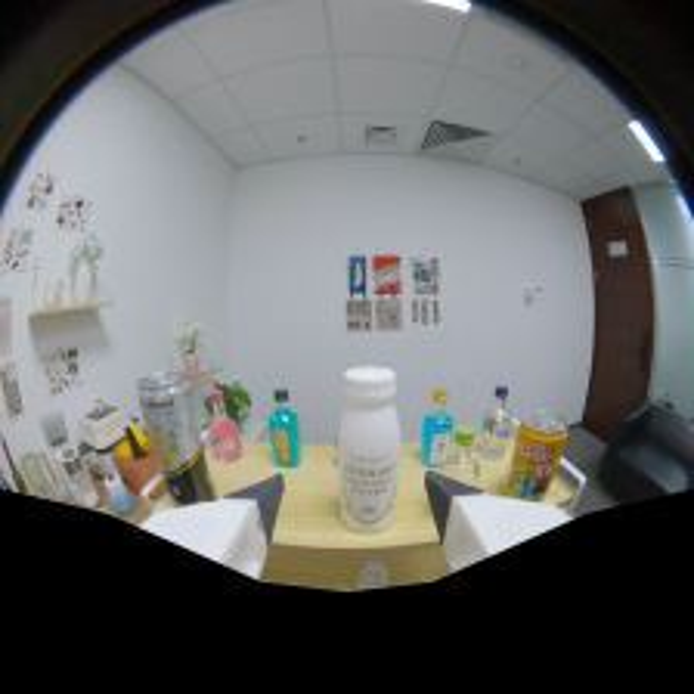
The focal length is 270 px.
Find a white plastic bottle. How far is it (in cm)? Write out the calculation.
Pixel: (370, 429)
Edge pixels: (339, 449), (398, 449)
Size in the image = 398 - 339 = 59 px
Actual size ≈ 4.5 cm
Distance from the camera = focal length * actual size / size in the image = 270 * 4.5 / 59 = 20.6 cm
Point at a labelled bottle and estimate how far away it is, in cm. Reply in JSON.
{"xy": [224, 438], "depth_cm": 31.7}
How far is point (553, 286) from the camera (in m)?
1.914
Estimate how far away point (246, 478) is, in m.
0.290
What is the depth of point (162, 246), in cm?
111.6
